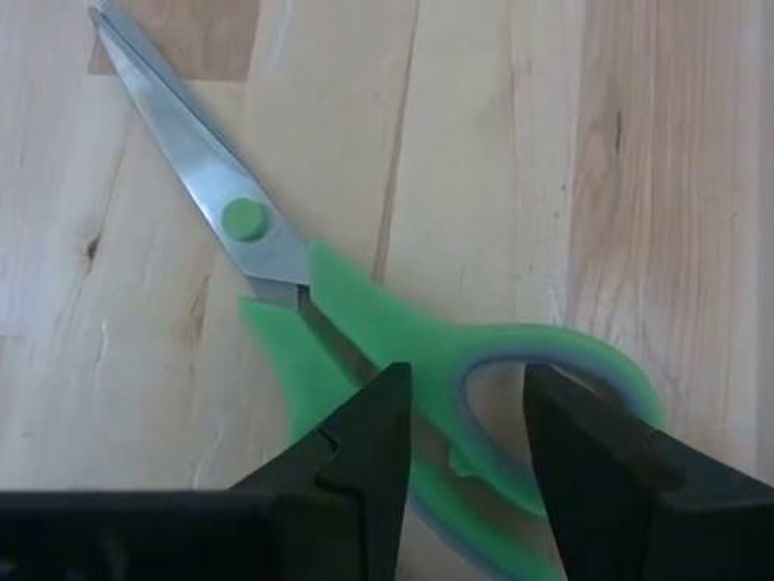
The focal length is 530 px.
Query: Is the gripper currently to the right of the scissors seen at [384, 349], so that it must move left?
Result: yes
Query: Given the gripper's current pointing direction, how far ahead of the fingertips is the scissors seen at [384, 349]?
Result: 0.5 in
